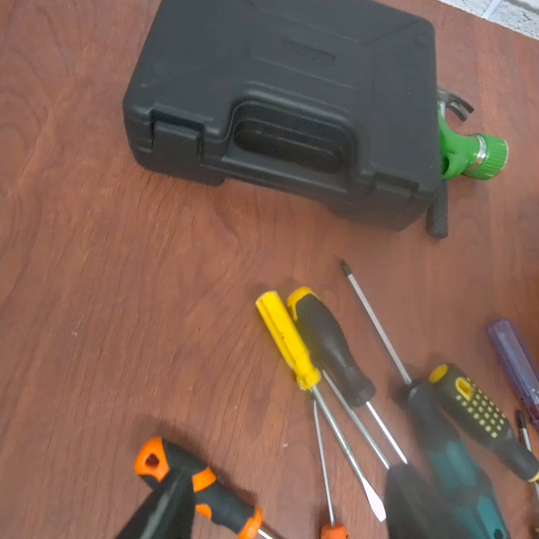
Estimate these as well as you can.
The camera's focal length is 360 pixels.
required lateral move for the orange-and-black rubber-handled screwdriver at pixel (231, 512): left
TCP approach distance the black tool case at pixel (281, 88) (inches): 9.3
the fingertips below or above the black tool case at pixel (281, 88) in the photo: below
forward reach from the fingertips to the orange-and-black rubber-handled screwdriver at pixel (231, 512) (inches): 2.6
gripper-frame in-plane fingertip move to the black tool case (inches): left 0.4; up 3.1
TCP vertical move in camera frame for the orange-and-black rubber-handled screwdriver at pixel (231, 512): down
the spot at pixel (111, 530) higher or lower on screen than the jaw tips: lower
